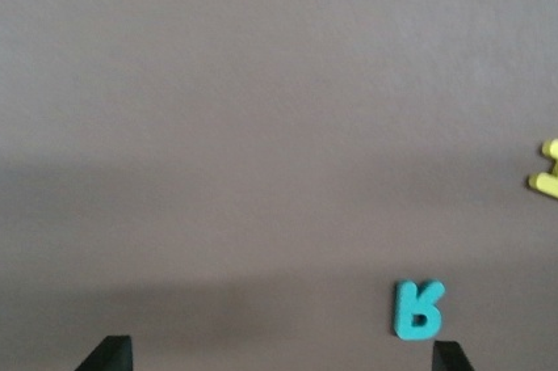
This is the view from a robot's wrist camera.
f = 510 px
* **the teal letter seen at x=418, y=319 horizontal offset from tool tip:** 6.9 centimeters to the right
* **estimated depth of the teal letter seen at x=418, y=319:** 29.0 centimeters
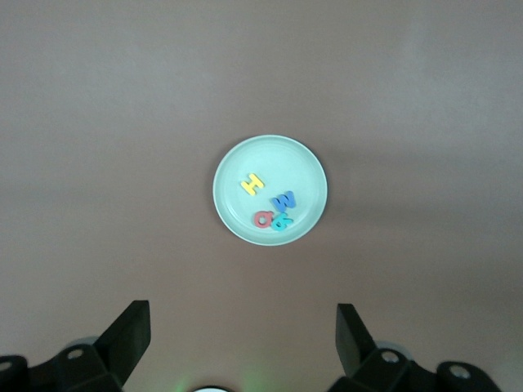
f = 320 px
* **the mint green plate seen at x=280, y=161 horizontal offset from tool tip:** 3.9 centimeters to the right
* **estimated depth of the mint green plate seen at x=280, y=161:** 56.9 centimeters
